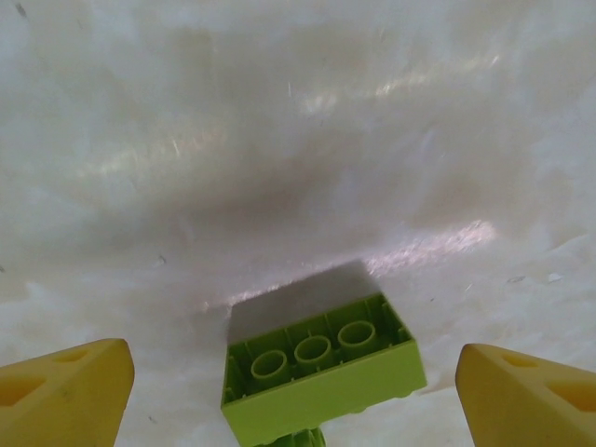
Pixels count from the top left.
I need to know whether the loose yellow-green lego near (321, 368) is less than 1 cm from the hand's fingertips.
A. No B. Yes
A
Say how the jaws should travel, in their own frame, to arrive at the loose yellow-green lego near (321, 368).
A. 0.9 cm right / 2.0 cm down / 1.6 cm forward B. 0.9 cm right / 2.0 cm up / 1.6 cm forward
A
